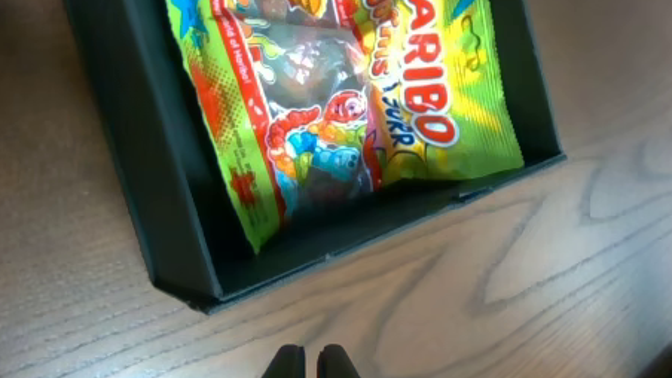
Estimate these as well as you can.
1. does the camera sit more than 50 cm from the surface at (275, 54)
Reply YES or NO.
NO.
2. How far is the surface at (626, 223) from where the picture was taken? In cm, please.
About 43.1 cm.
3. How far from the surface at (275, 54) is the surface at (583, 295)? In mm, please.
Estimated: 317 mm.
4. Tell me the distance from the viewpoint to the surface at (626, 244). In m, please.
I'd estimate 0.429 m.
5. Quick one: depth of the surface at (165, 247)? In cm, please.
I'd say 18.3 cm.
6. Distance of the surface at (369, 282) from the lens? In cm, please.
About 28.1 cm from the camera.
